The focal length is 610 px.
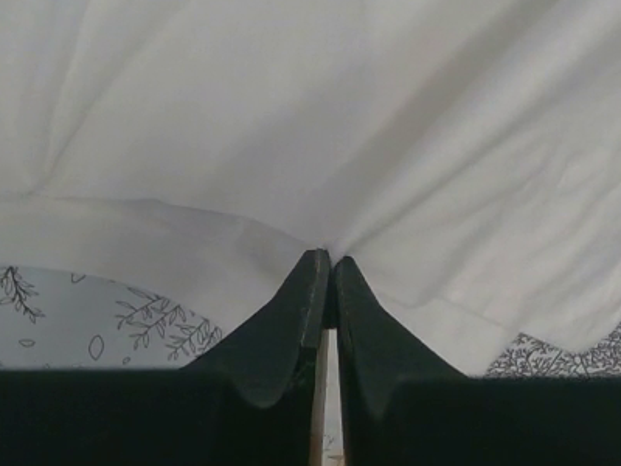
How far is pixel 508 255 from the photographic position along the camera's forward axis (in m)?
0.22

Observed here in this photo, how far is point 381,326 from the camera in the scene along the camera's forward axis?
0.10m

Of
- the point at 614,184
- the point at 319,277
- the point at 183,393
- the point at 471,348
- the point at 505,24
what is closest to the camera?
the point at 183,393

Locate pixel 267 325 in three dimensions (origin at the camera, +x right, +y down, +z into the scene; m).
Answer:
(-0.007, 0.014, 0.098)

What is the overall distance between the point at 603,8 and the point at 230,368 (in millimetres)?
169

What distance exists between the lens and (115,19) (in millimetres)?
179

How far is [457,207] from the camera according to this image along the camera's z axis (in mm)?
209

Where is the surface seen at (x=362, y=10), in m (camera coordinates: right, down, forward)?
(0.016, -0.069, 0.183)

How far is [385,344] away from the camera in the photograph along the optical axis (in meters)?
0.09

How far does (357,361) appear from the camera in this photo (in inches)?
3.26

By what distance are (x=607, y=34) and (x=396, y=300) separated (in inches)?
4.51

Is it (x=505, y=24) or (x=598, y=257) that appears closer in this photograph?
(x=505, y=24)

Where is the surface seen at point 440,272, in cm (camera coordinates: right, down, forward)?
(4.7, 1.4, 22.0)

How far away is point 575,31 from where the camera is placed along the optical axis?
0.18 m

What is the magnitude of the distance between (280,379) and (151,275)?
0.15 metres

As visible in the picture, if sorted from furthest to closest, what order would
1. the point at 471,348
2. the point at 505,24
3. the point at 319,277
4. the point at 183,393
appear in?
1. the point at 471,348
2. the point at 505,24
3. the point at 319,277
4. the point at 183,393

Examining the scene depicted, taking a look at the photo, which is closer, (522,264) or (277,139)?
(277,139)

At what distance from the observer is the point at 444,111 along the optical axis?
0.19m

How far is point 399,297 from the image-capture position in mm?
223

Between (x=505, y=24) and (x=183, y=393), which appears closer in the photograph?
(x=183, y=393)

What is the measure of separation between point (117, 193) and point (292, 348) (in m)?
0.13

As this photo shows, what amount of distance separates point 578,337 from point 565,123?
0.09 metres

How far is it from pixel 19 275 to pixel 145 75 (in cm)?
8.4
